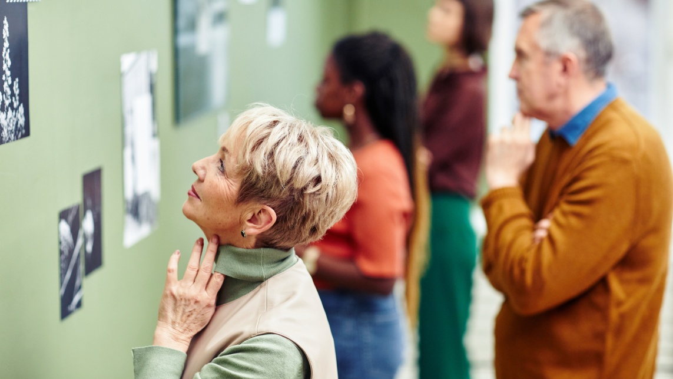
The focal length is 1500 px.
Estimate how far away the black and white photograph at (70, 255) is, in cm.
260.4
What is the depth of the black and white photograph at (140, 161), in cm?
294.2
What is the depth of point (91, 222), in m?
2.697
